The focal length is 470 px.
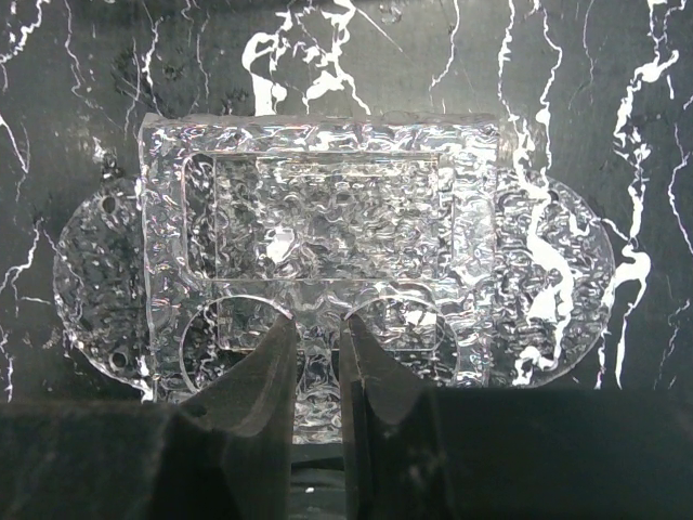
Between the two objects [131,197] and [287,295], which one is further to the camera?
[131,197]

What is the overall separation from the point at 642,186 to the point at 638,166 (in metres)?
0.011

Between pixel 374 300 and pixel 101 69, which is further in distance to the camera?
pixel 101 69

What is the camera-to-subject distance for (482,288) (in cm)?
14.4

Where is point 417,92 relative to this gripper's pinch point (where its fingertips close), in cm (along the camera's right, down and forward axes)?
(5.0, -10.4, 9.3)

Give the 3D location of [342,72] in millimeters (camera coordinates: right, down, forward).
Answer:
(-2, -96, 241)

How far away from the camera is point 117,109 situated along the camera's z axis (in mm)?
242

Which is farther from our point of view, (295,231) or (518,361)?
(518,361)

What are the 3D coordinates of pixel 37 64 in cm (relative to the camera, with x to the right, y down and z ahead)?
(-16.4, -10.3, 24.0)

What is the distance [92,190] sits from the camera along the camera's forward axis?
0.246 m

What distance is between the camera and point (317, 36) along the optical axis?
239 mm

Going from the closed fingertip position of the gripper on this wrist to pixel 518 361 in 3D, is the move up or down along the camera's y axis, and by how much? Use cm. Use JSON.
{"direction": "down", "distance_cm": 3.5}

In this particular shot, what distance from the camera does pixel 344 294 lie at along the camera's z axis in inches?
5.71

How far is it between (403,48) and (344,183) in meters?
0.133

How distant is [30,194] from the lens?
0.246 m

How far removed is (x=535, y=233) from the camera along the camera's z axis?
247 millimetres

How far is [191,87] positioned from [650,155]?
238mm

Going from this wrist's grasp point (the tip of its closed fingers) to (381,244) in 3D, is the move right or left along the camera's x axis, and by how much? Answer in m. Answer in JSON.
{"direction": "right", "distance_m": 0.025}

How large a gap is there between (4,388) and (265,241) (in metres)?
0.218

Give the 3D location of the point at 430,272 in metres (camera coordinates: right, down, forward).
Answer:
(0.025, 0.004, 0.144)

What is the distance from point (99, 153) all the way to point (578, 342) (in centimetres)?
27.4

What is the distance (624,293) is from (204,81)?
24.5 centimetres

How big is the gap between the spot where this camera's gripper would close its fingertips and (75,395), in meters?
0.183

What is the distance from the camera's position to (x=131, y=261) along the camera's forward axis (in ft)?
0.816

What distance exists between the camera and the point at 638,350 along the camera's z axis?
0.252 meters
